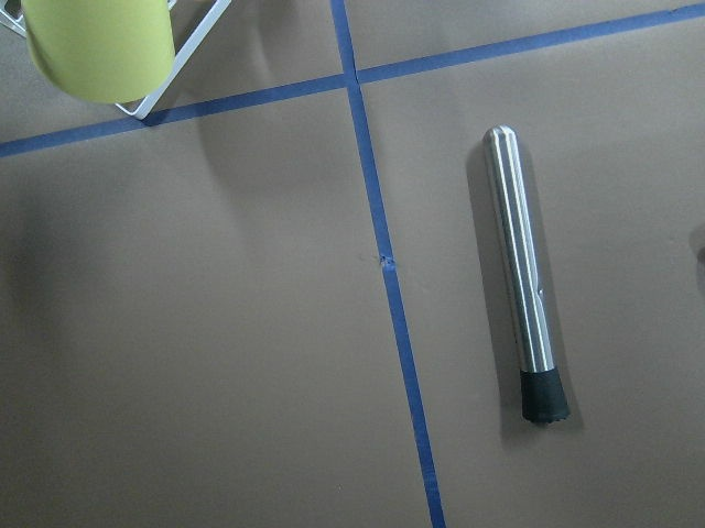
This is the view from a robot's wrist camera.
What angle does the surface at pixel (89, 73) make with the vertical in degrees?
Approximately 30 deg

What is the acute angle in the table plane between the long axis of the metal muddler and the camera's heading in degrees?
Approximately 8 deg

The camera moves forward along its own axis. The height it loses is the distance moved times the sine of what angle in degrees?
Approximately 88 deg

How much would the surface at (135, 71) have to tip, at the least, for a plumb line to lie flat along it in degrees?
Approximately 18 deg

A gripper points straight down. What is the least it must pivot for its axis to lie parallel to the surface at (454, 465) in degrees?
Approximately 90 deg

